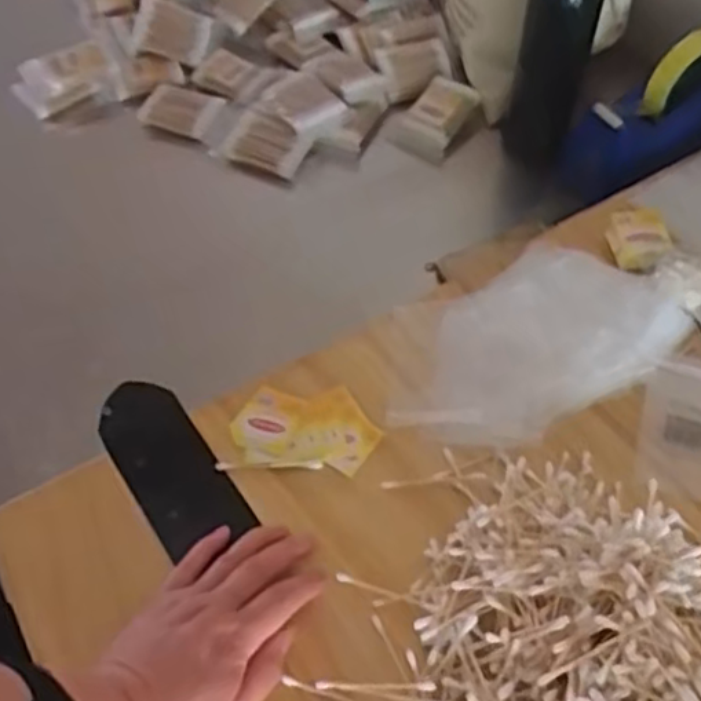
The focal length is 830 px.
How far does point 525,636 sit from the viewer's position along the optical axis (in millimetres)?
462

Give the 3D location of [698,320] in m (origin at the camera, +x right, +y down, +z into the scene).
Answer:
(0.263, -0.023, 0.624)

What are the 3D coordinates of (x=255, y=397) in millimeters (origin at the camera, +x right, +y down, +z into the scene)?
(-69, 34, 608)

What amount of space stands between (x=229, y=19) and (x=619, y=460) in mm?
644

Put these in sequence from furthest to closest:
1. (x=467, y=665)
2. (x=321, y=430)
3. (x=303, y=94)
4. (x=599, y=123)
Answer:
(x=303, y=94) → (x=599, y=123) → (x=321, y=430) → (x=467, y=665)

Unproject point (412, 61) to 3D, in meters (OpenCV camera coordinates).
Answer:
(0.065, -0.301, 0.869)

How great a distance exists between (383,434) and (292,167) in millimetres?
354

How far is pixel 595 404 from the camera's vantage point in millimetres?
580

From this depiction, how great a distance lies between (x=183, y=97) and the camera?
0.86m

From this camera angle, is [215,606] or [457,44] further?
[457,44]

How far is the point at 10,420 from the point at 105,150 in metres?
0.52

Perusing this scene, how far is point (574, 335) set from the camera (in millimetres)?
597

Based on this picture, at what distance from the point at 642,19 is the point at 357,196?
0.37 metres

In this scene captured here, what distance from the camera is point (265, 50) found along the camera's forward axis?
3.013ft

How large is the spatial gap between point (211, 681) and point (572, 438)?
0.923 ft

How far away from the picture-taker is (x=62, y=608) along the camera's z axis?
57.5 centimetres

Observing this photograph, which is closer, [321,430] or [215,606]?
[215,606]

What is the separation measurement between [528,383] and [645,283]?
0.14m

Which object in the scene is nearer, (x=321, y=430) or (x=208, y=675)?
(x=208, y=675)

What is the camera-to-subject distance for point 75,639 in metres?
0.57

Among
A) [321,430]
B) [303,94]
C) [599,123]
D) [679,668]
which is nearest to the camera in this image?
[679,668]

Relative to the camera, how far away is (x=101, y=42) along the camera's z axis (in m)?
0.92

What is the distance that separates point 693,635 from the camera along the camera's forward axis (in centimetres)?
44.0
